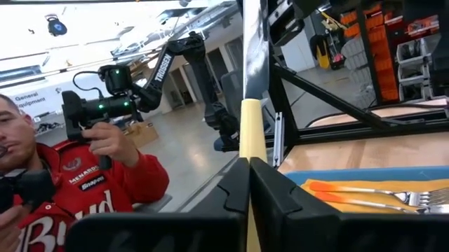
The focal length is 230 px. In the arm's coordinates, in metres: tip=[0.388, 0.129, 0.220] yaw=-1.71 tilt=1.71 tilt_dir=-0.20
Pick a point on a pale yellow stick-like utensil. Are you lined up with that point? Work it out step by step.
Pale yellow stick-like utensil: pixel (252, 133)
Spot straight below the gripper: (247, 166)
Gap right in the image ~ 0.008 m
Gap up in the image ~ 0.004 m
Image right, in the arm's axes = (cos(yaw), sin(yaw)) = (cos(-1.71), sin(-1.71)) = (-0.139, -0.990)
Image up, in the arm's axes = (-sin(yaw), cos(yaw)) = (0.990, -0.139)
Move = gap right * image right + gap up * image up = 0.008 * (-0.139, -0.990) + 0.004 * (0.990, -0.139) = (0.003, -0.008) m
New position = tip + move = (0.388, 0.129) + (0.003, -0.008) = (0.391, 0.121) m
Length of the move = sqrt(0.003**2 + (-0.008)**2) = 0.009 m
Lined up (within 0.02 m)? 0.009 < 0.02, so yes
